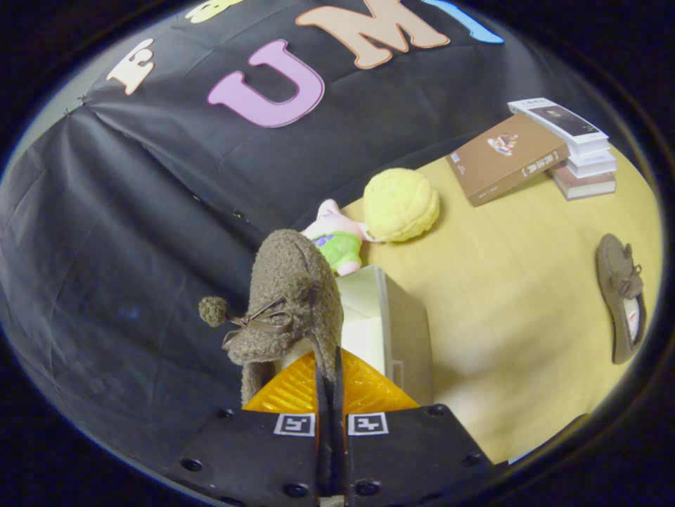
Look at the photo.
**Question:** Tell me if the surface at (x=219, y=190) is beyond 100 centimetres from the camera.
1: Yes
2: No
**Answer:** 2

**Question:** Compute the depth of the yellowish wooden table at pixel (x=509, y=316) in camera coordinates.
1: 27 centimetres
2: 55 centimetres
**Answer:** 1

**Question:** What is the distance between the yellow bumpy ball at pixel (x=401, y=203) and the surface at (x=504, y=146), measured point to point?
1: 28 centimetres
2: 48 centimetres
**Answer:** 1

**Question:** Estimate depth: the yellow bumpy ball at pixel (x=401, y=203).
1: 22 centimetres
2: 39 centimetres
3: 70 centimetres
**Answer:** 2

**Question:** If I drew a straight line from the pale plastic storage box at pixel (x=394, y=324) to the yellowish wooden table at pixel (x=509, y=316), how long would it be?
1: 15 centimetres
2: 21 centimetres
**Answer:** 2

